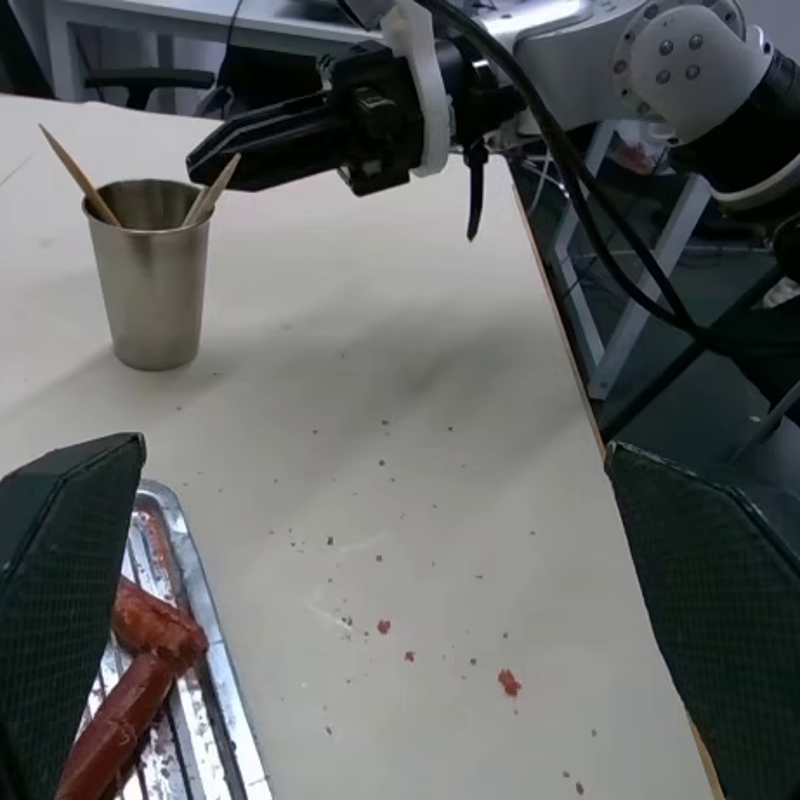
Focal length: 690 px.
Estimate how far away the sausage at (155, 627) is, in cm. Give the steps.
Real size ≈ 1.7 cm
Opposite edges: (142, 652), (168, 605)
Size in the image = √((168 - 142)² + (652 - 605)²) = 54 px
Depth = focal length × real size / size in the image = 690 × 1.7 / 54 = 21.7 cm
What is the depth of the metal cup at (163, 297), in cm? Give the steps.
Real size ≈ 9.8 cm
Opposite edges: (139, 181), (178, 366)
Size in the image = √((178 - 139)² + (366 - 181)²) = 189 px
Depth = focal length × real size / size in the image = 690 × 9.8 / 189 = 35.8 cm
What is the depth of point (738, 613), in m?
0.071
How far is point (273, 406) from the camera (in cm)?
35.8
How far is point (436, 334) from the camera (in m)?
0.430
